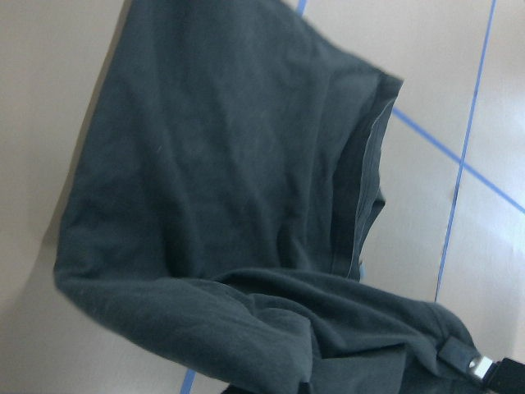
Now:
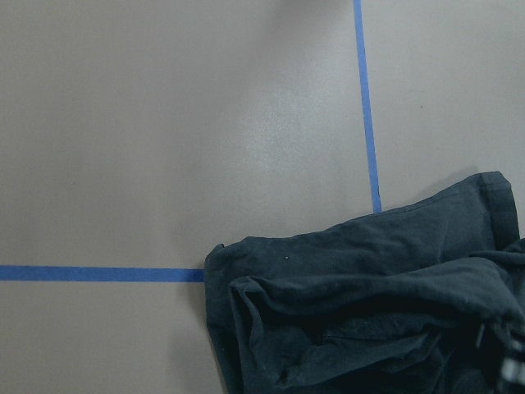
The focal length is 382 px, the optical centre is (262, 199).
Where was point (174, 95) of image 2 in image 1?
out of view
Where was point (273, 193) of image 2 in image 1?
out of view
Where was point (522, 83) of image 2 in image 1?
out of view
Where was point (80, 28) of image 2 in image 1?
out of view
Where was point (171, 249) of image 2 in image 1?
out of view
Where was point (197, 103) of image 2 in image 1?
out of view
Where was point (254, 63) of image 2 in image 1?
out of view
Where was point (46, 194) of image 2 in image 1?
out of view
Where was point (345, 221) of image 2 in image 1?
out of view
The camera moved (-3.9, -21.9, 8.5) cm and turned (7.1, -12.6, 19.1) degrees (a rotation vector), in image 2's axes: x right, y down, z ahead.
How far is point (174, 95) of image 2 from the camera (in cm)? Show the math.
Same point in image 1: out of view, so can't triangulate
Depth ~ 32.3 cm
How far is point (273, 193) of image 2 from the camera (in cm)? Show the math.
Same point in image 1: out of view, so can't triangulate
Depth ~ 33.3 cm
